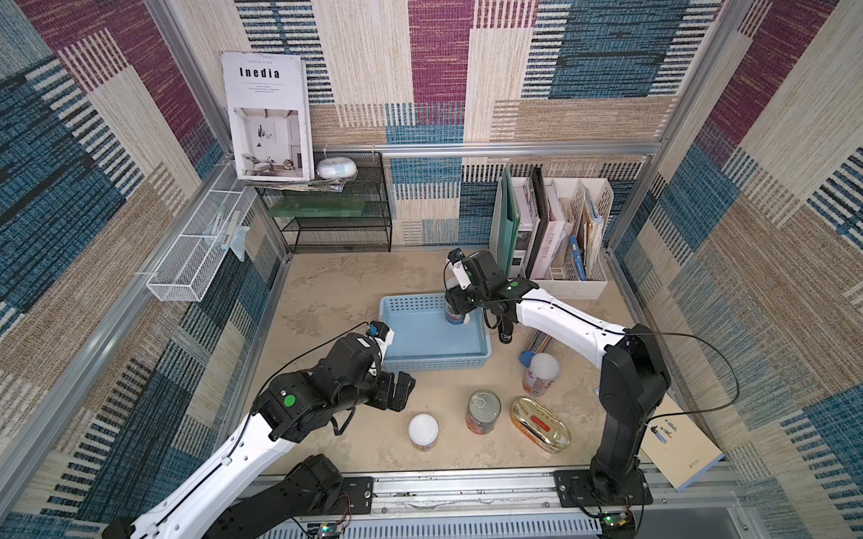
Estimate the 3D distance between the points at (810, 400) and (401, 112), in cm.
104.4
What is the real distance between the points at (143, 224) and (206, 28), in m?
0.448
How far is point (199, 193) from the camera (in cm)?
81.0
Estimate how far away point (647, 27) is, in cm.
75.6
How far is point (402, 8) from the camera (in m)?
0.713
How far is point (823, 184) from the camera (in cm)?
57.8
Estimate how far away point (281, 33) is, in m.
0.747
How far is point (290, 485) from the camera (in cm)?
60.2
